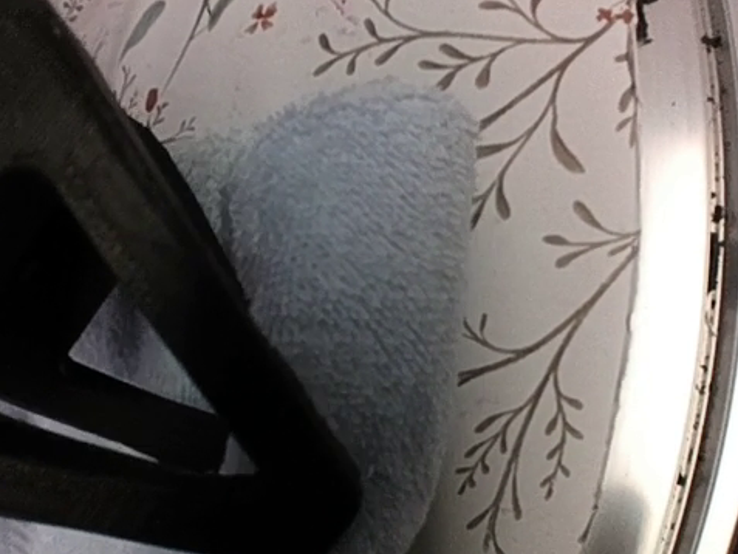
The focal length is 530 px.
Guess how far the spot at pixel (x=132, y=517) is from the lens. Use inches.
About 2.3 in.
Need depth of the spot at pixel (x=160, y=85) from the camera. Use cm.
About 15.2 cm.
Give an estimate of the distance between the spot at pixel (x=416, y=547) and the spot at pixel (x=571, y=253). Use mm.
About 69 mm.
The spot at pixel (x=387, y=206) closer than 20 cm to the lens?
Yes.
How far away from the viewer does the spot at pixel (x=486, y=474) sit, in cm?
About 10.0 cm.
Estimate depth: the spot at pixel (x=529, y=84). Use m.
About 0.108 m.
